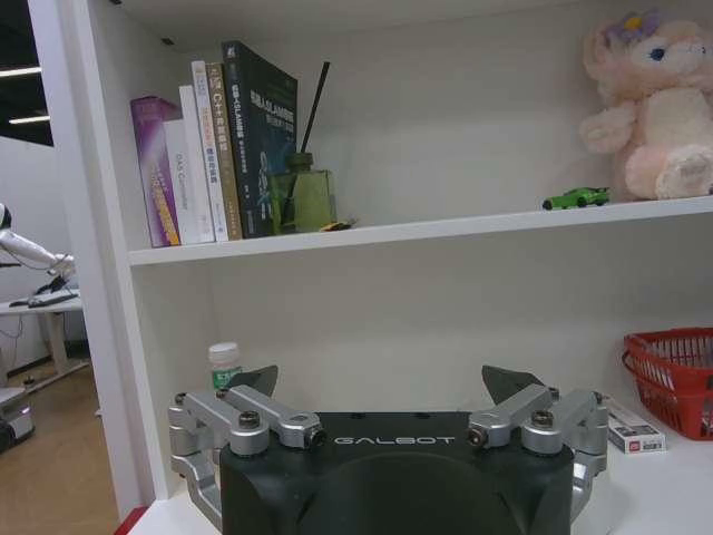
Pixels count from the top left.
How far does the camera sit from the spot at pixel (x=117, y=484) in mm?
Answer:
Roughly 857 mm
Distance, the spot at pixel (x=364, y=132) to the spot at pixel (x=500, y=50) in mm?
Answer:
Roughly 258 mm
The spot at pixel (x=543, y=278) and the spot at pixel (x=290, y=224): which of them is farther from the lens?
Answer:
The spot at pixel (x=543, y=278)
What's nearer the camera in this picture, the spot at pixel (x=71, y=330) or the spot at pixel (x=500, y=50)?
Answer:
The spot at pixel (x=500, y=50)
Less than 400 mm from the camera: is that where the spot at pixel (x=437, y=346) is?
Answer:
No
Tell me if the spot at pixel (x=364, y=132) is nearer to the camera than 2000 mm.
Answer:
Yes
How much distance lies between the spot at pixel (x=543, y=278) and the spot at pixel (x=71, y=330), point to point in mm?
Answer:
Roughly 4787 mm
